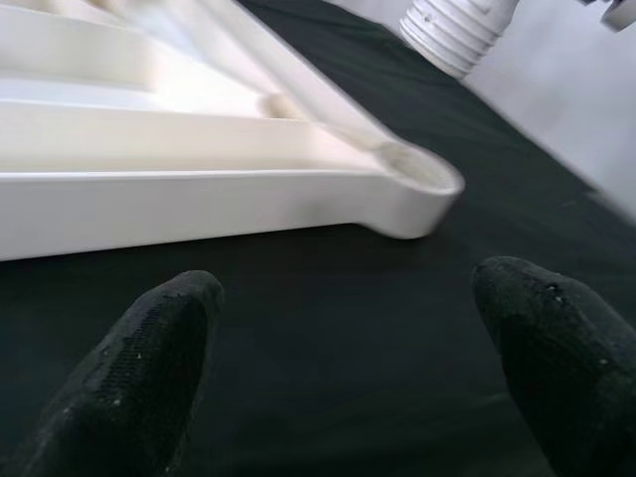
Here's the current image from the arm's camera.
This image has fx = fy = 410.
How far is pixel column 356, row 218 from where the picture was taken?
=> 8.2 inches
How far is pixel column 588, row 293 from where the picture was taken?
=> 2.8 inches
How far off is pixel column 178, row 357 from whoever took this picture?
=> 2.9 inches
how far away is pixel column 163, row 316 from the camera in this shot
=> 2.9 inches
